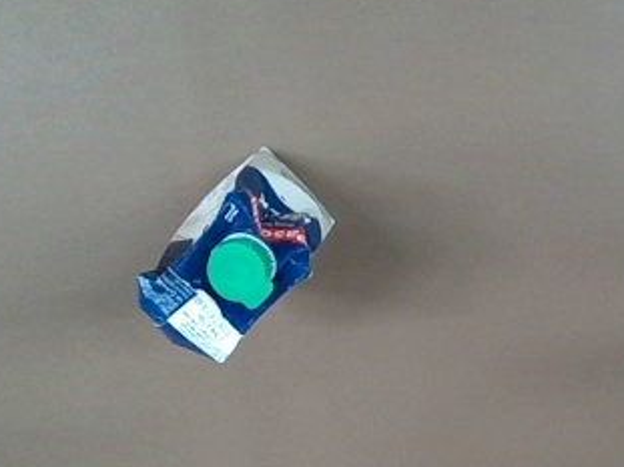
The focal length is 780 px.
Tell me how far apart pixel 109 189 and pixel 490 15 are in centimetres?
30.2

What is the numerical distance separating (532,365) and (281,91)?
0.281 meters

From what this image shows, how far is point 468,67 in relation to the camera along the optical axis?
561mm

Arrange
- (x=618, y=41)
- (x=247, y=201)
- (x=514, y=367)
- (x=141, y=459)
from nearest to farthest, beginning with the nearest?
(x=247, y=201)
(x=618, y=41)
(x=514, y=367)
(x=141, y=459)

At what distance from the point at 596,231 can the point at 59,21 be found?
1.350 ft

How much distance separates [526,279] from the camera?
22.83 inches

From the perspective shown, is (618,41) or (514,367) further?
(514,367)

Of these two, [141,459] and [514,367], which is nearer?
[514,367]

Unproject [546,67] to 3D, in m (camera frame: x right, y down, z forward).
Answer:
(0.169, -0.120, 0.555)

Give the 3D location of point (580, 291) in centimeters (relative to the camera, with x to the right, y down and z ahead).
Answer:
(20.7, 4.4, 57.7)

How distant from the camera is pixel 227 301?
0.407 metres

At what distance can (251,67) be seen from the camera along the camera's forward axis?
57.6 centimetres

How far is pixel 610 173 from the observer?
0.561 metres

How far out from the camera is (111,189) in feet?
1.971

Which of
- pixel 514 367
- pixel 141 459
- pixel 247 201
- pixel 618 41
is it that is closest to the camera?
pixel 247 201

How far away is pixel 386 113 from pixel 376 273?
118 mm

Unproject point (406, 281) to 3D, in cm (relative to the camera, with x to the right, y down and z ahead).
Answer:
(7.3, 3.7, 59.0)

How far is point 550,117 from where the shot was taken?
1.838 ft

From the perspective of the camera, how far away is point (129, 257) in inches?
23.92

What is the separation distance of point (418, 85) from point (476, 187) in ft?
0.278

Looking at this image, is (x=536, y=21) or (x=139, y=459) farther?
(x=139, y=459)

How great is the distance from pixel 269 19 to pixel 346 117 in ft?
0.276

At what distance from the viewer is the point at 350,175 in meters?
0.581
